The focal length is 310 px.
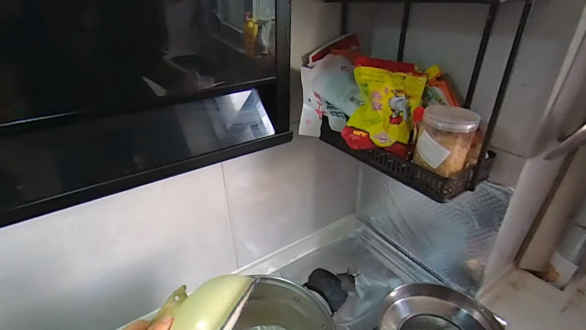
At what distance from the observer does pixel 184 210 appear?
0.662 m

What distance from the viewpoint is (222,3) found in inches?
95.04

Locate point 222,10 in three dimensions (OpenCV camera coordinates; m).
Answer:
(-0.563, -1.226, 2.440)

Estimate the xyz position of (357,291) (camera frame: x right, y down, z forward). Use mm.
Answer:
(168, 332, 802)

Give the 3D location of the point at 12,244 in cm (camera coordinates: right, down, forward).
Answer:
(-46.1, 13.0, 50.4)

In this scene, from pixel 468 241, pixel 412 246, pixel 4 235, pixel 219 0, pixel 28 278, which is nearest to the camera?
pixel 4 235

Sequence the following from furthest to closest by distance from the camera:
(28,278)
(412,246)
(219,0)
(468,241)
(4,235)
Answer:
1. (219,0)
2. (412,246)
3. (468,241)
4. (28,278)
5. (4,235)

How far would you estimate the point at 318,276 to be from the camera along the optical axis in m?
0.539

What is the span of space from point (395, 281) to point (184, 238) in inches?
21.73

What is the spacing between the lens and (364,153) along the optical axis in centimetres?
64.1

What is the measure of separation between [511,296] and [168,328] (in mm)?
840

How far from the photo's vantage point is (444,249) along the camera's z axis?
76.4 centimetres

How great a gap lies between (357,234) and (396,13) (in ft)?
2.111

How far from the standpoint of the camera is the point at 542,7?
1.546 feet

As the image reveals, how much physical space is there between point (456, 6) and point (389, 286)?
664mm

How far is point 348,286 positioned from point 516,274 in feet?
1.411

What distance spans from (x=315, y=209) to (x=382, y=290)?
0.282 meters

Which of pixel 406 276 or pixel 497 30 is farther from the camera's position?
pixel 406 276

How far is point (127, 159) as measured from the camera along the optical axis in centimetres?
106.5

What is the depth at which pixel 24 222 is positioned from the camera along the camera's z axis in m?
0.501

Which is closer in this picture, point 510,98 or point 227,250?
point 510,98

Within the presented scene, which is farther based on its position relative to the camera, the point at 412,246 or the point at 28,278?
the point at 412,246

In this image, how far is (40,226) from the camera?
1.694 ft
